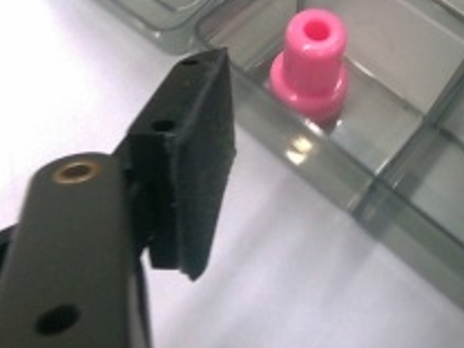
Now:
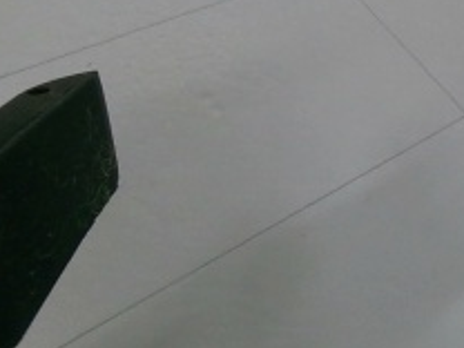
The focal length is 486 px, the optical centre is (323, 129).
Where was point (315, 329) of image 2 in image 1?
out of view
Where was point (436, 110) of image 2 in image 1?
out of view
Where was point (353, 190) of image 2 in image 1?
out of view
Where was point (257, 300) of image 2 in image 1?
out of view
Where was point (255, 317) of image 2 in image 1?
out of view
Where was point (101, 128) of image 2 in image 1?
on the gripper
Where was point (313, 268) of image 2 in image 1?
out of view
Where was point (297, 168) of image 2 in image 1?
out of view
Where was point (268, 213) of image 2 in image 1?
out of view
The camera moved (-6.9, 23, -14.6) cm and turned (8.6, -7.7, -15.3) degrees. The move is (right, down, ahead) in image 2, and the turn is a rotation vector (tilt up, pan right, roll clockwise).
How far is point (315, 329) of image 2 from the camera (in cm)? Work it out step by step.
Same point in image 1: out of view, so can't triangulate
Depth ≈ 13.4 cm
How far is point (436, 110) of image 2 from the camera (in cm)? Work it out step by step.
Same point in image 1: out of view, so can't triangulate
Depth ≈ 18.0 cm
